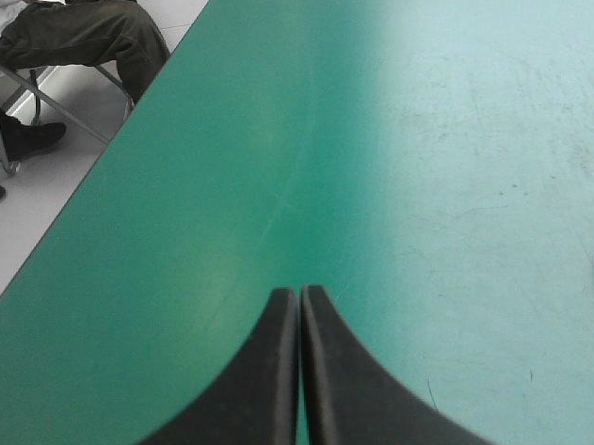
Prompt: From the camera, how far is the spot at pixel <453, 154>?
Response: 365 mm

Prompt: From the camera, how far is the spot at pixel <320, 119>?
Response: 422 mm

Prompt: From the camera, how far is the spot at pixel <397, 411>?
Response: 67 mm

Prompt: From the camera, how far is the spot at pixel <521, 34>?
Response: 483 mm

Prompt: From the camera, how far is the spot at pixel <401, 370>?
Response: 254 mm

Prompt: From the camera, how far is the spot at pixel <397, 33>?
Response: 520 mm

